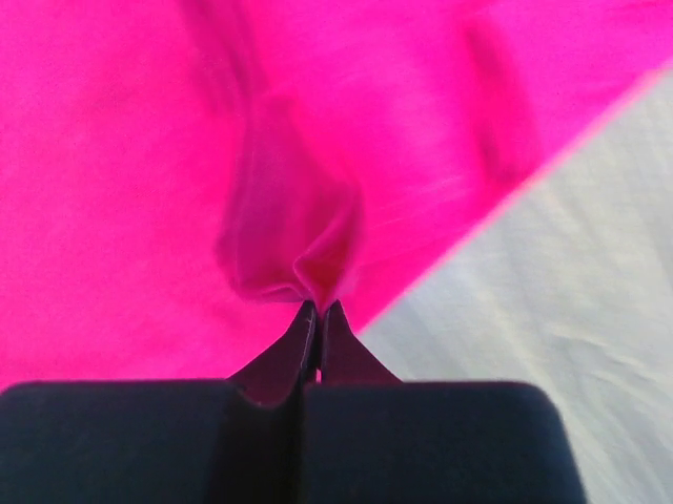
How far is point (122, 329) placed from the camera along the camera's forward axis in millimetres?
167

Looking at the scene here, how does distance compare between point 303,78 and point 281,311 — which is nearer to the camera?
point 303,78

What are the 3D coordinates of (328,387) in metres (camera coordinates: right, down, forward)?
(-0.001, 0.011, 0.034)

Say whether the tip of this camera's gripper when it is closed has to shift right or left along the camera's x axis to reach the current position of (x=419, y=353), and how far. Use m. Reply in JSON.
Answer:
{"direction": "right", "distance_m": 0.045}

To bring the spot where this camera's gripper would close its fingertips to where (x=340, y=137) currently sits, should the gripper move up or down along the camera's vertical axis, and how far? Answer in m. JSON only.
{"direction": "up", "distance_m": 0.064}

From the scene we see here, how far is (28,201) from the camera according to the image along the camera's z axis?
0.145 meters

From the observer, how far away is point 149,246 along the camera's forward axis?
6.16 inches

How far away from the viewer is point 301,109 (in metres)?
0.148

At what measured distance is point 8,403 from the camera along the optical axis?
3.3 cm

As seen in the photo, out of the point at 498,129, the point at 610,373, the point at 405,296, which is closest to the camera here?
the point at 498,129

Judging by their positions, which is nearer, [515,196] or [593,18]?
[593,18]

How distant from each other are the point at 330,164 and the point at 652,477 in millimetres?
300

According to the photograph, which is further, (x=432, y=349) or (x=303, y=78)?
(x=432, y=349)

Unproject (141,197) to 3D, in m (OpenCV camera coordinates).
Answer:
(-0.072, -0.021, 0.150)

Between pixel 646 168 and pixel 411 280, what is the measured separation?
0.400 ft

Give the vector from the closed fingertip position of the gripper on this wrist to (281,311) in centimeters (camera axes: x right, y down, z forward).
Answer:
(-1.8, 0.4, 2.5)

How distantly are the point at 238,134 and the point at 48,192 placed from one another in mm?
70

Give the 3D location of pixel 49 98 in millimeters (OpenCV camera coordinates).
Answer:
(-95, -51, 134)

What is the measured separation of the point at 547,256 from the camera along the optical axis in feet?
0.648

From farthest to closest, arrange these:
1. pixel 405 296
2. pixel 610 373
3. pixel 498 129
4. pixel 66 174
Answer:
1. pixel 610 373
2. pixel 405 296
3. pixel 498 129
4. pixel 66 174

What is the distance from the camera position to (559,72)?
0.522ft

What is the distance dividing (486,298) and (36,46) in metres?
0.201

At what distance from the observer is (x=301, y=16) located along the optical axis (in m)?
0.137

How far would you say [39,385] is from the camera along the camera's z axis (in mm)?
35

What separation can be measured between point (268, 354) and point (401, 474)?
0.070 m

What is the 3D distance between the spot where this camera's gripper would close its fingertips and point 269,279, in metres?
0.028

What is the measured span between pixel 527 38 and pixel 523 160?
0.154 feet
